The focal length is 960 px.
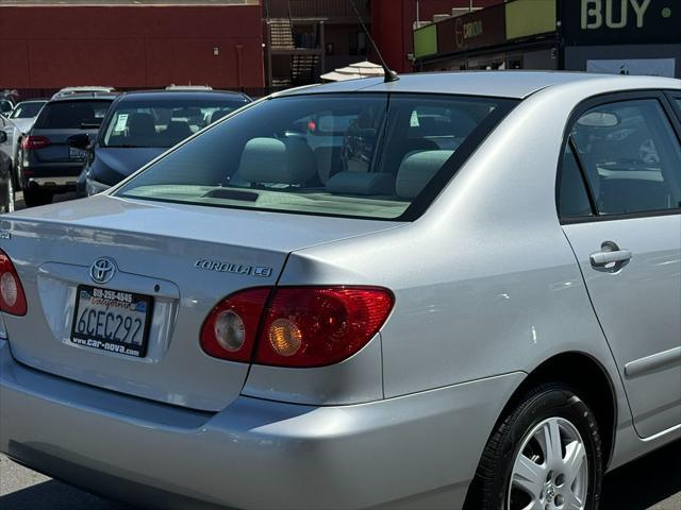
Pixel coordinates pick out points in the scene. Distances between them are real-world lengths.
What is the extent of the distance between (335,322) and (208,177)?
142cm

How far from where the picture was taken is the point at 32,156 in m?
12.4

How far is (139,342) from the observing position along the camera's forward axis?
2.82m

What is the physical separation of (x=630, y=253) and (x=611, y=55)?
15725 mm

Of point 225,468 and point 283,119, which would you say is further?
point 283,119

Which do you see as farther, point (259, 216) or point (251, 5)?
point (251, 5)

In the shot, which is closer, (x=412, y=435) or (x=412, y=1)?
(x=412, y=435)

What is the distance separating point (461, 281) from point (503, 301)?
17 cm

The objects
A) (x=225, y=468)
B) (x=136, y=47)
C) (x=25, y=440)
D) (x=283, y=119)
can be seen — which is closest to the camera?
(x=225, y=468)

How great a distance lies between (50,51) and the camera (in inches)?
1471

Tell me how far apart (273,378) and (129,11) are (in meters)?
36.8

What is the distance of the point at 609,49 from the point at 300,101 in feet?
50.1

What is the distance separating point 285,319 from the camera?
2564mm

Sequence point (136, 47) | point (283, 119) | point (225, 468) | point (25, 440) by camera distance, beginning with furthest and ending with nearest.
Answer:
point (136, 47), point (283, 119), point (25, 440), point (225, 468)

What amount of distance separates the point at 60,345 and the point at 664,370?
212cm

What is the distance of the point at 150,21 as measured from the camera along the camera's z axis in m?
37.3

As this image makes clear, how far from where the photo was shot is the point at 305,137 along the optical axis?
155 inches

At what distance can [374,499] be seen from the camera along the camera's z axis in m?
2.54

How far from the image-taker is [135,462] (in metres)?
2.72

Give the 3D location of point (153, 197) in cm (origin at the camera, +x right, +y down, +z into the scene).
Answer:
(-70, -22, 361)

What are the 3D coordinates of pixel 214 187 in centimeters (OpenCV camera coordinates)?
(-48, -26, 366)

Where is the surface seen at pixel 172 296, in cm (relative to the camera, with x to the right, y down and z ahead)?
(-48, 12, 273)

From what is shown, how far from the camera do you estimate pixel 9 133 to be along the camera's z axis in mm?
14062
